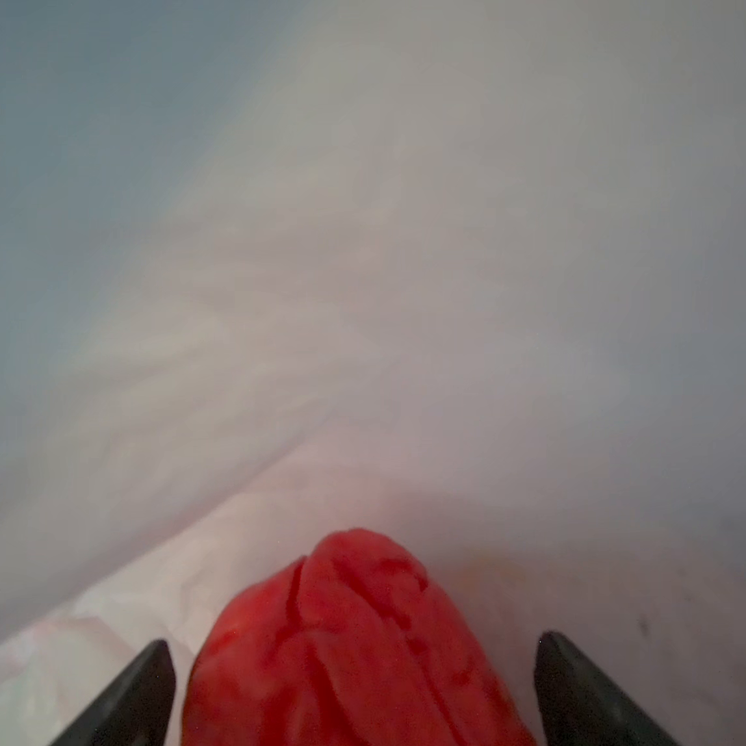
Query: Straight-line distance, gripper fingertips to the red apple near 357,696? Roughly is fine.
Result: The red apple near 357,696 is 0.02 m away.
